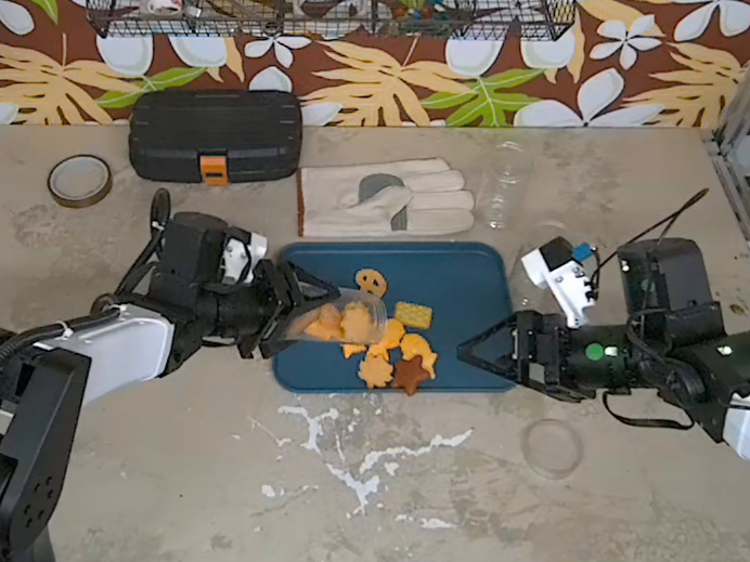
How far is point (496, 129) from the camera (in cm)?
126.9
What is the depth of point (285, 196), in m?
1.158
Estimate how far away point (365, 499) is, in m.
0.882
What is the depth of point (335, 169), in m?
1.187
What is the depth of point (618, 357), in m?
0.685
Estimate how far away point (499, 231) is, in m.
1.126
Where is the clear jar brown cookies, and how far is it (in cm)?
(502, 194), 111.5 cm
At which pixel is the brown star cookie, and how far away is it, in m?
(412, 374), 0.954 m
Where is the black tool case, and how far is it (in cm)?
(204, 138), 115.6 cm
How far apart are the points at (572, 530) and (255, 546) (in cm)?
34.6
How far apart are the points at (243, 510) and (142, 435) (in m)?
0.149
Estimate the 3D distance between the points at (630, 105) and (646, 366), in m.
0.708
